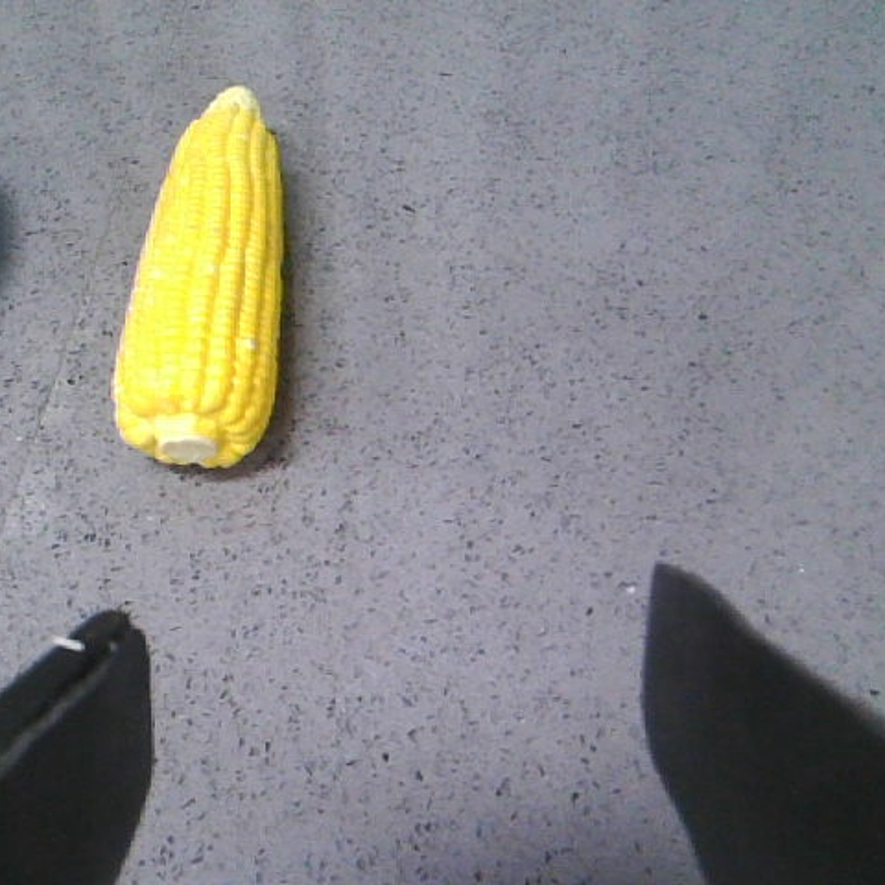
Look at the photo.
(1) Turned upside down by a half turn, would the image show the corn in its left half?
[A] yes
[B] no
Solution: B
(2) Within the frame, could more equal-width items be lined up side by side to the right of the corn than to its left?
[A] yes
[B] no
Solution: A
